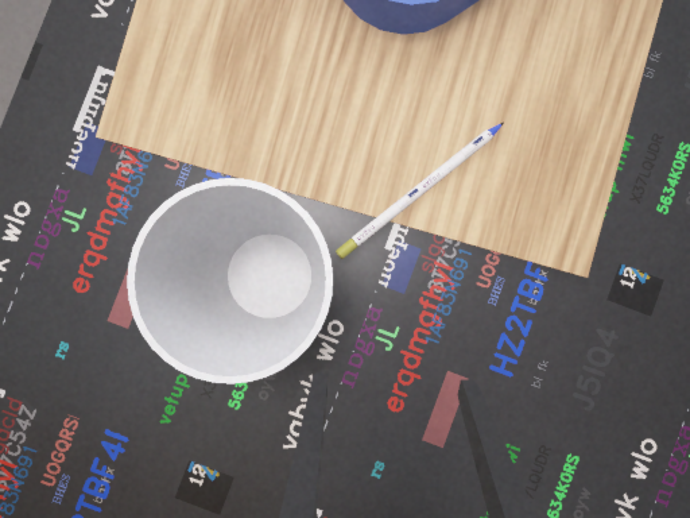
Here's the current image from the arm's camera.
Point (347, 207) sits 276 millimeters from the camera.
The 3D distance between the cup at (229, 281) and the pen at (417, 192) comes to 135 millimeters.
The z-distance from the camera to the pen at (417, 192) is 269 millimeters.
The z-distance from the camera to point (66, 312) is 274 millimeters.
